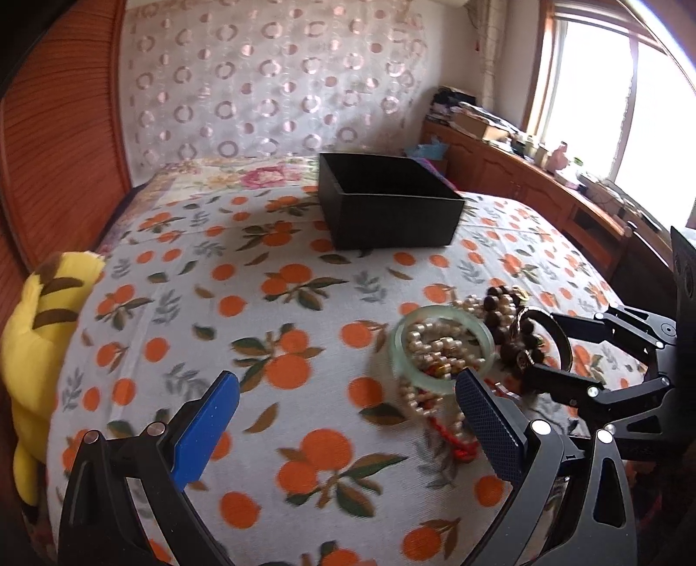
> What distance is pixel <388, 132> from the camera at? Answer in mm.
around 1890mm
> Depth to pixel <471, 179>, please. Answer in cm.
around 158.7cm
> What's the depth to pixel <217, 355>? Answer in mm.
around 156mm
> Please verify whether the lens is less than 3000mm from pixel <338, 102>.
yes
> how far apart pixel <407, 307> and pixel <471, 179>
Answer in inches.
around 70.9in
